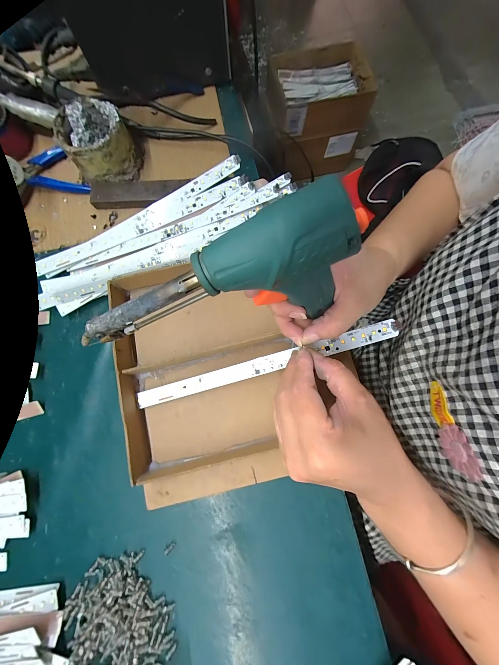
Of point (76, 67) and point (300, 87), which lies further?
point (300, 87)

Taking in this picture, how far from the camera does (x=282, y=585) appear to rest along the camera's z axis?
24.7 centimetres

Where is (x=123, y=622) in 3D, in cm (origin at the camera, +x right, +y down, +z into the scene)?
(-12.0, 27.6, 23.6)

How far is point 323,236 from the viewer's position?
0.120 meters

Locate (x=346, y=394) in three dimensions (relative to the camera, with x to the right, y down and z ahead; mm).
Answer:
(72, 46, 183)

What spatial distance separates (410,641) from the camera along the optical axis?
0.452m

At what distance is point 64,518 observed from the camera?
265 mm

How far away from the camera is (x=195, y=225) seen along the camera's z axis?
30.5 cm

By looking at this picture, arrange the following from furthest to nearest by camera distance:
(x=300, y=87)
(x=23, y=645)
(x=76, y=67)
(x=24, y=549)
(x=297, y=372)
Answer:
1. (x=300, y=87)
2. (x=76, y=67)
3. (x=24, y=549)
4. (x=23, y=645)
5. (x=297, y=372)

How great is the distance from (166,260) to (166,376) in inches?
5.51

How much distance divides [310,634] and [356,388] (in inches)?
10.15

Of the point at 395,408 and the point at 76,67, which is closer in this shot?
the point at 395,408

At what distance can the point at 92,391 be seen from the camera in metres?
0.296

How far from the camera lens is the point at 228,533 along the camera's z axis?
25.8cm

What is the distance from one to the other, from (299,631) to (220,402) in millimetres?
230

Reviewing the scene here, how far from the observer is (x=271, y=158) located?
1.005 metres

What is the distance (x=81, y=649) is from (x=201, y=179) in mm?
508

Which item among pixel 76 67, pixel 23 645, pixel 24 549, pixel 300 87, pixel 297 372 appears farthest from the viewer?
pixel 300 87

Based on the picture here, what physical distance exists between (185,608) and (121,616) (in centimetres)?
5.9

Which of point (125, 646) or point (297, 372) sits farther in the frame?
point (125, 646)

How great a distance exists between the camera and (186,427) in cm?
27.9

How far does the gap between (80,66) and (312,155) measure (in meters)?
0.959

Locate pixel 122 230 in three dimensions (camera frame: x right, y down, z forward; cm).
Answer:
(-16.2, -13.0, 31.7)
